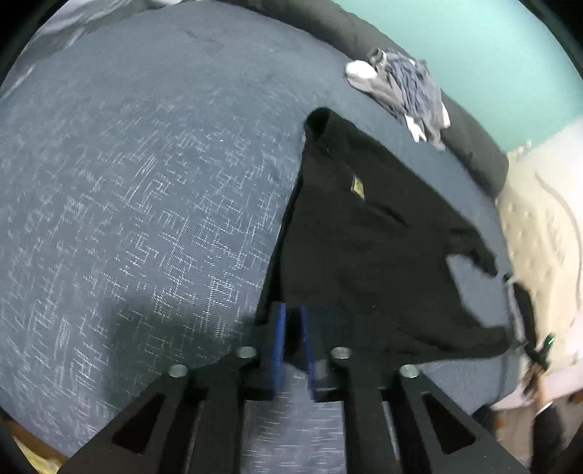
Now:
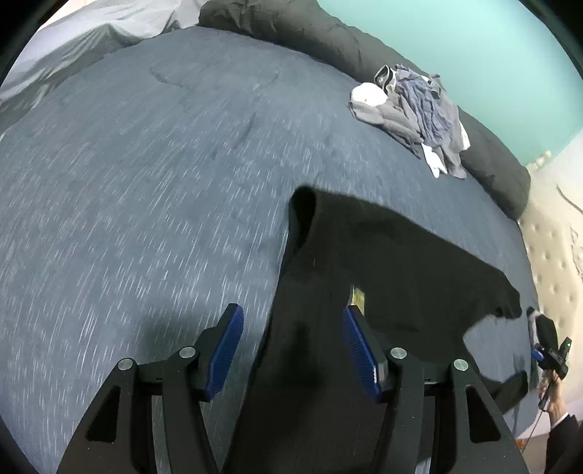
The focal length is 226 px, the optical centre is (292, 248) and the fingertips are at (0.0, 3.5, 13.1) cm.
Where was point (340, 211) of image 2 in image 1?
[343, 126]
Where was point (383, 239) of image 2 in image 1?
[375, 159]
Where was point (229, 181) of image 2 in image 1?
[261, 100]
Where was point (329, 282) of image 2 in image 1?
[337, 168]
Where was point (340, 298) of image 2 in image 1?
[347, 180]
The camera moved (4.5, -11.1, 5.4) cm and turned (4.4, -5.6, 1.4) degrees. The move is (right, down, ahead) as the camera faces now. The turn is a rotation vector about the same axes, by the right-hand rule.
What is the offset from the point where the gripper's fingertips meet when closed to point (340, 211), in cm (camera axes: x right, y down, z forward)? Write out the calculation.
Same point in image 1: (343, 126)
Lens distortion: too large to triangulate
Depth by eye ≈ 22.4 cm
Right of the camera ≈ 4.9 cm
Down from the camera ≈ -3.8 cm
Offset = (right, down, depth) - fingertips = (4.9, -3.8, 22.4) - (0.0, 3.5, 13.1) = (4.9, -7.3, 9.3) cm
Between the fingers? no
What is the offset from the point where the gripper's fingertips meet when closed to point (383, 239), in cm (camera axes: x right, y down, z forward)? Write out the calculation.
Same point in image 1: (375, 159)
Lens distortion: too large to triangulate
Depth by eye ≈ 25.7 cm
Right of the camera ≈ 11.1 cm
Down from the camera ≈ -1.1 cm
Offset = (right, down, depth) - fingertips = (11.1, -1.1, 25.7) - (0.0, 3.5, 13.1) = (11.1, -4.6, 12.6) cm
Between the fingers? no
